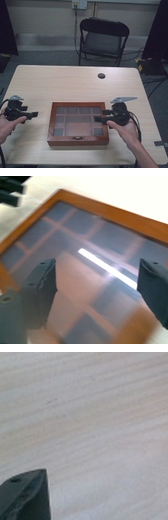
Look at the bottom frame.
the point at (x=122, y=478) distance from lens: 163 mm
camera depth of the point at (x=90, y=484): 161 mm
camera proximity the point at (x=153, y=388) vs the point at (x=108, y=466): the point at (x=108, y=466)
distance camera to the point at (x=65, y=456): 168 mm
